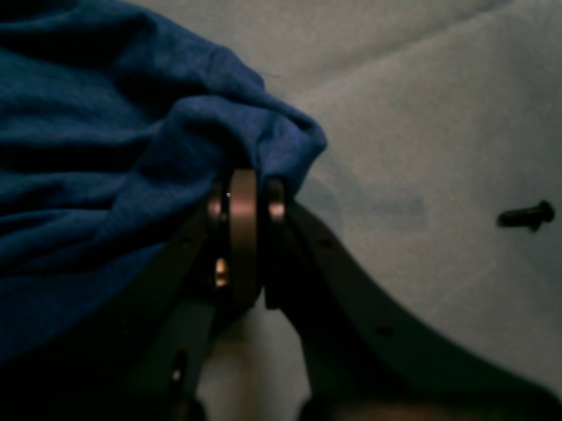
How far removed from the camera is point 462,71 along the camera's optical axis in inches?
5.65

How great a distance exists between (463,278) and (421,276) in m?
0.017

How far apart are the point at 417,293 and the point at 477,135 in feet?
0.233

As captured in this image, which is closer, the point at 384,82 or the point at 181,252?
the point at 181,252

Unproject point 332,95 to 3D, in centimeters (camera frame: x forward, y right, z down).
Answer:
(14.4, 2.2, -5.1)

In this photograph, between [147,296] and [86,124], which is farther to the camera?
[86,124]

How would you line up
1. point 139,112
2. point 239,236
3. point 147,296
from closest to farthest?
1. point 147,296
2. point 239,236
3. point 139,112

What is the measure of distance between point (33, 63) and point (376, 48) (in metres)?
0.143

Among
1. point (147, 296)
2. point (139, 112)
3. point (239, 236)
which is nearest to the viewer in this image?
point (147, 296)

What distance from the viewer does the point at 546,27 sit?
0.145 metres

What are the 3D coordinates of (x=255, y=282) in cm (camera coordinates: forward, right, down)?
(9.7, -0.8, 2.2)

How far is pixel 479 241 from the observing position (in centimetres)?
13.8

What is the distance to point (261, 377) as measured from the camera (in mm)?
135

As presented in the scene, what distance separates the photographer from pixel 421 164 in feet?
0.463

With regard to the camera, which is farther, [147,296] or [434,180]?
[434,180]

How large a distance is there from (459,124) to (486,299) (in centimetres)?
7.3

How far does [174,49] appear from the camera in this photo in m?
0.118

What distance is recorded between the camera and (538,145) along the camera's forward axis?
141 mm

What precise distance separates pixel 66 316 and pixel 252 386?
0.263 ft

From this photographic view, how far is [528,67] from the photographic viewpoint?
144 mm

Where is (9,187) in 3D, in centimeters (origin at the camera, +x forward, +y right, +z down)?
(11.6, -10.6, -0.9)

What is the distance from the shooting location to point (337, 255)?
0.255ft

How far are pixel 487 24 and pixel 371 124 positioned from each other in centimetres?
6.6
